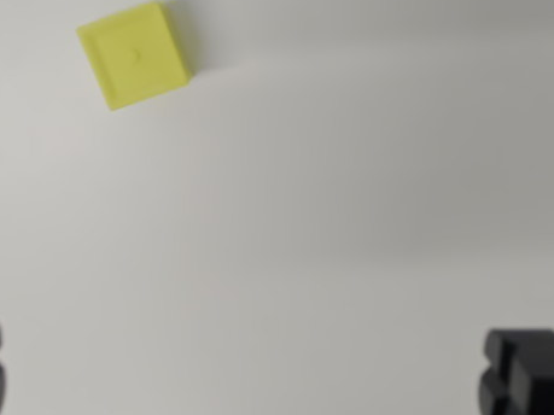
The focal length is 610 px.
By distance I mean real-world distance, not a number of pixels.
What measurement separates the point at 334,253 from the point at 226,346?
11.5 centimetres

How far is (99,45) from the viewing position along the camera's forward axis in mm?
375

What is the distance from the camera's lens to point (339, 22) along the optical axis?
427mm

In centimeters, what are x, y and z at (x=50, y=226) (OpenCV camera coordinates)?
(-17.1, 1.4, 45.7)

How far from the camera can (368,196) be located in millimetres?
463

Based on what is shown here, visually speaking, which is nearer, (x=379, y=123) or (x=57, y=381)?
(x=379, y=123)

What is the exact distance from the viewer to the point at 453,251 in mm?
478

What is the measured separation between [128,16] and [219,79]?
3.31 inches

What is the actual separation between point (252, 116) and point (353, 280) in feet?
0.49

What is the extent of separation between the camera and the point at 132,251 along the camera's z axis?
0.47 m

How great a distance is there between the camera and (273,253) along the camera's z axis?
1.550ft

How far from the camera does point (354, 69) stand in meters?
0.44

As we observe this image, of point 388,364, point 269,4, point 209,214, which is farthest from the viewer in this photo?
point 388,364

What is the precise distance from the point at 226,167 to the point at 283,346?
15.3 cm

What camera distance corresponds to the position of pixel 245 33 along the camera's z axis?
0.43m

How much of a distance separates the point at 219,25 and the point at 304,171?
123mm

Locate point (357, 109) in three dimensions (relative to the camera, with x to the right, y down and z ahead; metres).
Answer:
(0.059, -0.072, 0.445)

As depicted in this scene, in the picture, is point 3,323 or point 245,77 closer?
point 245,77

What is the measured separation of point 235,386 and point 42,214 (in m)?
0.20

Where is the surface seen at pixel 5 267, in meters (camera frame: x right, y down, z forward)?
(-0.208, 0.046, 0.464)

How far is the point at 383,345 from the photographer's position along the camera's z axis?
49.7cm

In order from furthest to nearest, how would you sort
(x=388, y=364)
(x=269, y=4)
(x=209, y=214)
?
(x=388, y=364) > (x=209, y=214) > (x=269, y=4)
